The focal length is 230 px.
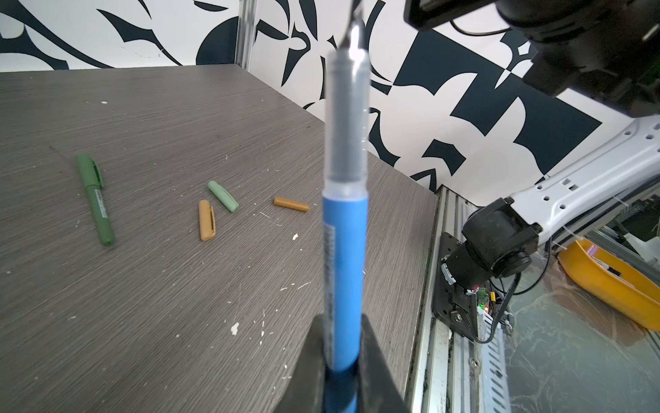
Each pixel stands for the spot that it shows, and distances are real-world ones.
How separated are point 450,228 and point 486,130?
0.820 ft

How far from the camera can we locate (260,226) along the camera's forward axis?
0.34 metres

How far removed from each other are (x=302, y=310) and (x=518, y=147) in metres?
0.60

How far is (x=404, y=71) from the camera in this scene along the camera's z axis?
588 millimetres

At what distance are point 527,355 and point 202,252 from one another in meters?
0.49

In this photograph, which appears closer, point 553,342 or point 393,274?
point 393,274

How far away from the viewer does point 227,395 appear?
20.2cm

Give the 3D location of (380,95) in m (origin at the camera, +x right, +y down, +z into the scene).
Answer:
(0.117, -0.261, 0.636)

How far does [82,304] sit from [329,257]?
0.28 metres

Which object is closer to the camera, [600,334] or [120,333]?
[120,333]

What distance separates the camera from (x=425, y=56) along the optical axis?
1.828 feet

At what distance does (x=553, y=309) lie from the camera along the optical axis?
0.46m

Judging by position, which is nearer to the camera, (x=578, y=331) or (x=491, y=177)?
(x=578, y=331)

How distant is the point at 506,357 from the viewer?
0.34 metres

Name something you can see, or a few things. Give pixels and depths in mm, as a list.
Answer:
- tan cap (206, 219): 299 mm

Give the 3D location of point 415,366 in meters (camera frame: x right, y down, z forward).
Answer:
(0.095, 0.196, 0.286)

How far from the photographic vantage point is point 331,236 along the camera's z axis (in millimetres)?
61

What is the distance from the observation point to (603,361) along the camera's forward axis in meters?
0.41
